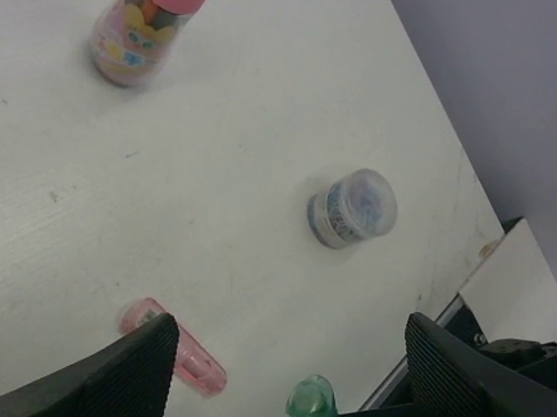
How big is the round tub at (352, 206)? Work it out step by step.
Physical size ≈ 8.2 cm
Opposite edges: (308, 223), (395, 194)
Apparent size = sqrt((395 - 308)^2 + (223 - 194)^2) = 92 px
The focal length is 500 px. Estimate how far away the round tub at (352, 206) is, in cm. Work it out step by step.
Depth = focal length * physical size / apparent size = 500 * 8.2 / 92 = 44.6 cm
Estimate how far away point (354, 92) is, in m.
0.517
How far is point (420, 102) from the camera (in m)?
0.587
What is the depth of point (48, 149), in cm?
32.0
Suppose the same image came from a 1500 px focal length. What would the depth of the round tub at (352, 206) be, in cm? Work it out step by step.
Depth = focal length * physical size / apparent size = 1500 * 8.2 / 92 = 133.7 cm
